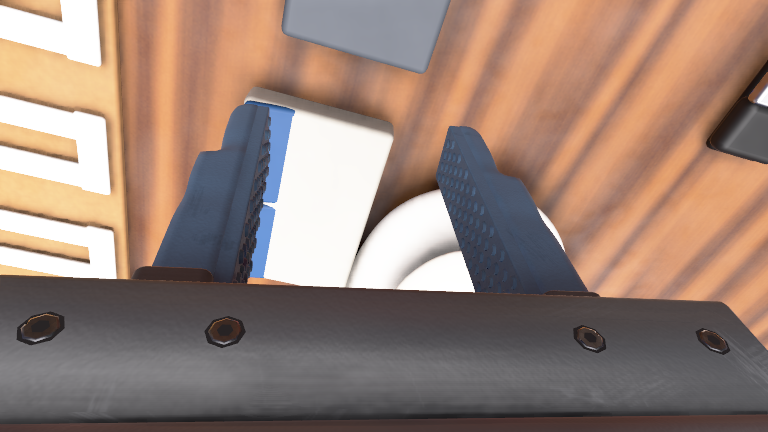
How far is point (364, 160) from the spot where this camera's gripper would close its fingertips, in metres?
0.14

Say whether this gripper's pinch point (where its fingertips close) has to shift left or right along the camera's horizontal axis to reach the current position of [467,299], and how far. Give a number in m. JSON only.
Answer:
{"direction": "right", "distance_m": 0.021}

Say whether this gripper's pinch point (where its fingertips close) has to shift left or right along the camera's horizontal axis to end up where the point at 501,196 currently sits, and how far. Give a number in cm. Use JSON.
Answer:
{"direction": "right", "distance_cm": 3.8}

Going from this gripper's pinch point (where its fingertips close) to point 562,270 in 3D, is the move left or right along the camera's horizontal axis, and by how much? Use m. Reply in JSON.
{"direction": "right", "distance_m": 0.046}

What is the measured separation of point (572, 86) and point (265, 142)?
0.22m

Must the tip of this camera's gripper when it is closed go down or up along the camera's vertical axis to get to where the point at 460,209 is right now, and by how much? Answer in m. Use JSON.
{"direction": "down", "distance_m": 0.022}

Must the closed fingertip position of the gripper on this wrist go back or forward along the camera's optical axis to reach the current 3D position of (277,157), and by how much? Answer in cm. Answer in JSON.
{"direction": "forward", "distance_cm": 13.5}

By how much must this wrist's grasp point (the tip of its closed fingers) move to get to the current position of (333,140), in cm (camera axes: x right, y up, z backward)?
(-2.2, 2.2, -12.9)

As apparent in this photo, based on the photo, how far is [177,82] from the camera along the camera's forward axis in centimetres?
28.2

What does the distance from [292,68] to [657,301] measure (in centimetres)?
24.5

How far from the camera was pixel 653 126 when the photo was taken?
0.30 meters

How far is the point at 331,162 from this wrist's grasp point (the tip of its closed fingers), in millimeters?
140

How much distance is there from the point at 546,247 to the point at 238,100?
0.777ft

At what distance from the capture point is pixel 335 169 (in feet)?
0.95

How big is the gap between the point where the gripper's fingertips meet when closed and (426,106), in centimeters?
15.0

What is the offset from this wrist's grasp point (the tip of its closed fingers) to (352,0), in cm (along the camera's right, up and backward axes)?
(-0.7, 8.3, -7.9)

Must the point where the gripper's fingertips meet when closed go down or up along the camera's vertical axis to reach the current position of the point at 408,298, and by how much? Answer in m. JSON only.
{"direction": "down", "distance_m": 0.035}

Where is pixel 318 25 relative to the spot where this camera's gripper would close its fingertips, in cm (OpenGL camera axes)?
(-2.5, 7.4, -8.6)

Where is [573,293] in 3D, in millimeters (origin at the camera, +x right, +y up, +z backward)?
(37, -15, -91)

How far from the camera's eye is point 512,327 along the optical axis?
0.07 meters
